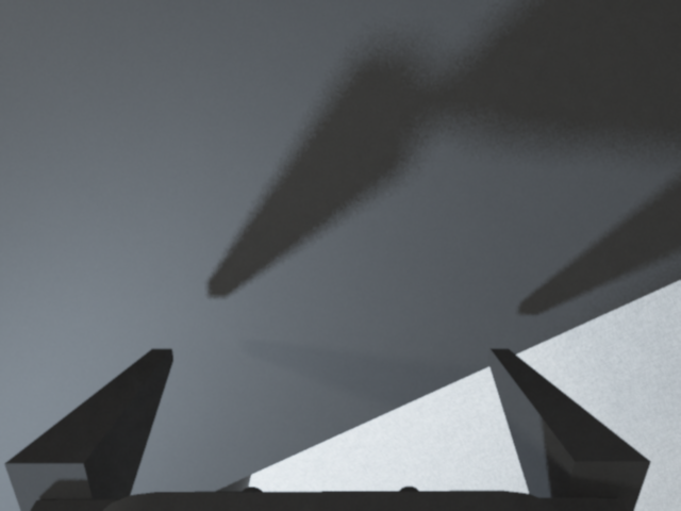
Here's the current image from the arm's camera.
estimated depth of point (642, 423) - 54 inches.
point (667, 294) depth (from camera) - 48 inches.
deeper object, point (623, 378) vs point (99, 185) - Point (623, 378).
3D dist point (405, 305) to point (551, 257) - 2 inches.
